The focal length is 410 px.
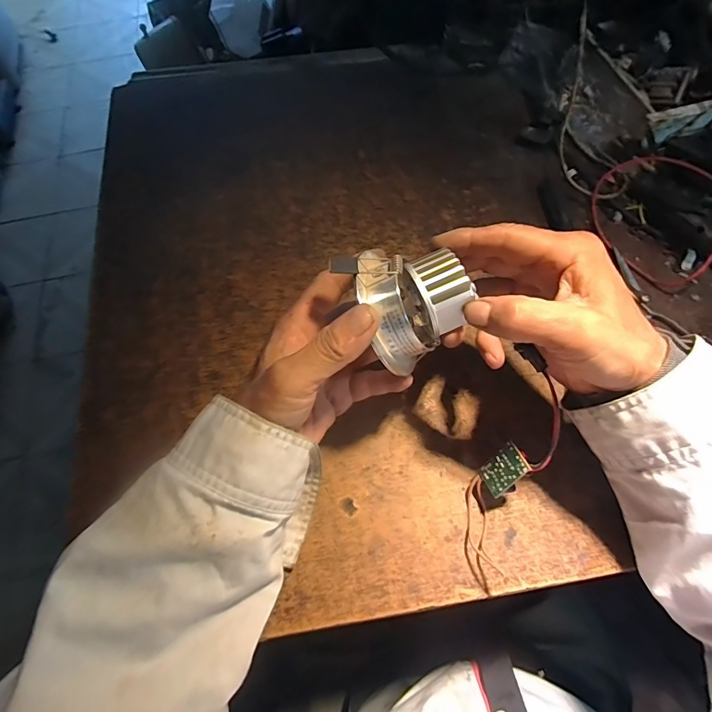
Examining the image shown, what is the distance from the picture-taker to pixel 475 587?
290 millimetres

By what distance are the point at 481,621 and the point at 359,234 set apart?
48.1cm

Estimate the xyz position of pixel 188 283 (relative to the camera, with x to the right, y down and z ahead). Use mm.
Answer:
(-158, -68, 386)

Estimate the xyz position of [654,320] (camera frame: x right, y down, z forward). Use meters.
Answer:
(0.276, -0.033, 0.380)

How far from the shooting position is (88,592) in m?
0.216

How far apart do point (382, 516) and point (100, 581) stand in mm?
181

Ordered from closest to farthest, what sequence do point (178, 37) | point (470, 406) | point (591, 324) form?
point (591, 324)
point (470, 406)
point (178, 37)

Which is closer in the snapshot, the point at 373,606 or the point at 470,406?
the point at 373,606

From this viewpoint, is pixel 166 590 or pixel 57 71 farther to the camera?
pixel 57 71

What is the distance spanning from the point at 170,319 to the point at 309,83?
1.146 feet

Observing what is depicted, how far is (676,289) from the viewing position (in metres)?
0.394

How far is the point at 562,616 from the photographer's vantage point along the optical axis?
496mm

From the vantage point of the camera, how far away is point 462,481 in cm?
32.0

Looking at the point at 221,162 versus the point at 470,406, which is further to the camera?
the point at 221,162

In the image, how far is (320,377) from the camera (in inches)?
9.09

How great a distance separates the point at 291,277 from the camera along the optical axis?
39.2cm

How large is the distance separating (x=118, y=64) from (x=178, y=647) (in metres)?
2.373

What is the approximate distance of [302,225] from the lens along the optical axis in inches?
16.36

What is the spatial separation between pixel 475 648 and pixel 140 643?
0.423m

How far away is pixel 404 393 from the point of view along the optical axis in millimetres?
349

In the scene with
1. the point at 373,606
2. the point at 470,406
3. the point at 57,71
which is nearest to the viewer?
the point at 373,606

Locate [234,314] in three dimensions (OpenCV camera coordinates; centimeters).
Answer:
(-11.1, -3.8, 37.5)

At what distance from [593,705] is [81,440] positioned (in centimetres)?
58.9
